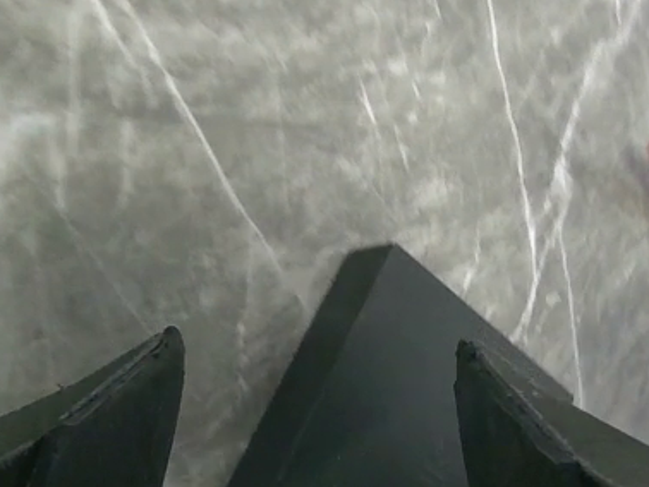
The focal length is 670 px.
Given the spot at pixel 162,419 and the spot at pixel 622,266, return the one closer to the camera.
spot at pixel 162,419
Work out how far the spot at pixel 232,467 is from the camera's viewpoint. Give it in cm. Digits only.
19.3
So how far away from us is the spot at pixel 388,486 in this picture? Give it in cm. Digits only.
19.3
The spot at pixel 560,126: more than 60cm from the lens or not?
No
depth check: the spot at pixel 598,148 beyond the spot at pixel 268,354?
Yes
